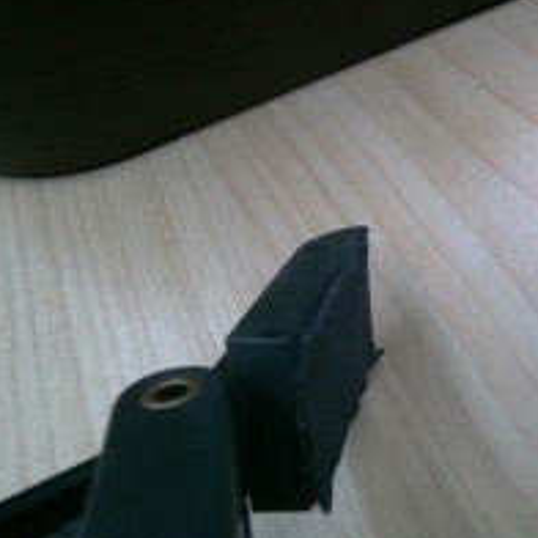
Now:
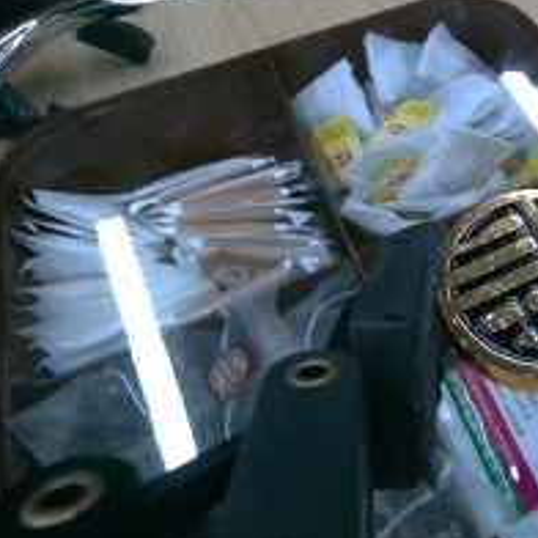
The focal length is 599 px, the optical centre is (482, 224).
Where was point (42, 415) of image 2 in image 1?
out of view
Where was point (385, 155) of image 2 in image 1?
out of view
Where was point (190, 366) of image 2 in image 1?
out of view
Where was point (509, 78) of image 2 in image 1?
out of view
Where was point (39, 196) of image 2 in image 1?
out of view
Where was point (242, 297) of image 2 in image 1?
out of view
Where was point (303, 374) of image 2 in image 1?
on the gripper
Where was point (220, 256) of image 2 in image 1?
out of view
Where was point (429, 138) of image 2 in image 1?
out of view
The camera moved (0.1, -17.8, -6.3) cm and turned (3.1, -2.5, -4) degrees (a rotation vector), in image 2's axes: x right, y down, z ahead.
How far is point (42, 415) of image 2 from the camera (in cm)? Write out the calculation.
Same point in image 1: out of view, so can't triangulate
Depth by eye ≈ 19.7 cm
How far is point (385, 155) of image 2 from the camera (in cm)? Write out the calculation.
Same point in image 1: out of view, so can't triangulate
Depth by eye ≈ 26.2 cm
